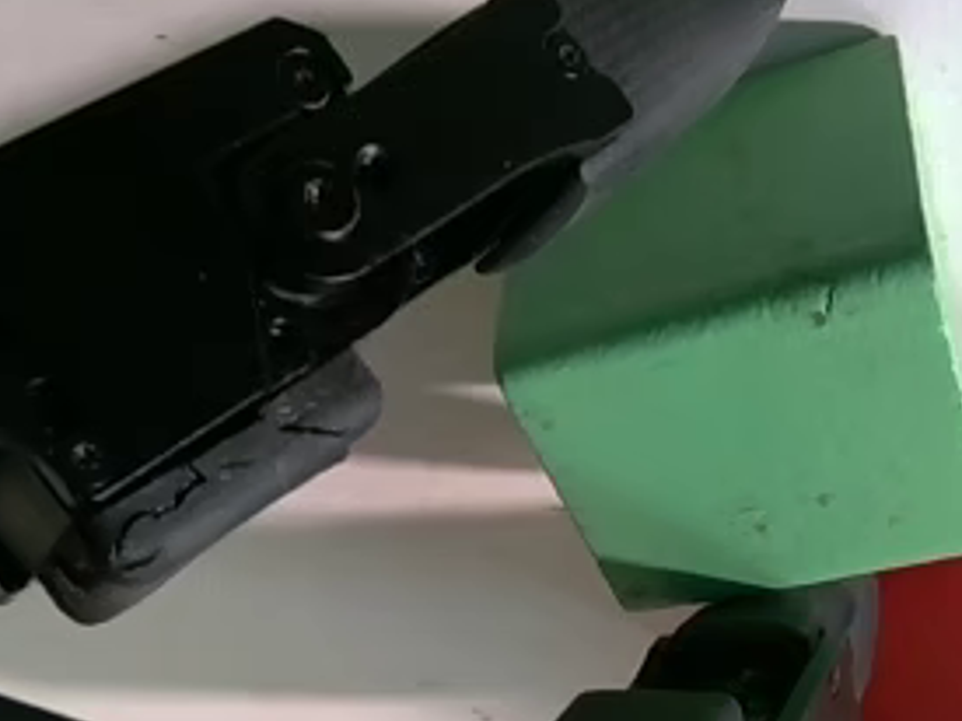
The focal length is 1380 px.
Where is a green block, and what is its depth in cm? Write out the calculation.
Location: (725, 355)
Opposite edges: (500, 382), (939, 292)
Size in the image = sqrt((939 - 500)^2 + (382 - 292)^2) = 448 px
Physical size: about 4.8 cm
Distance from the camera = focal length * physical size / size in the image = 1380 * 4.8 / 448 = 14.8 cm
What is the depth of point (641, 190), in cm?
16.5
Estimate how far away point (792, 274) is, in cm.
14.4
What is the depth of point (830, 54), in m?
0.168
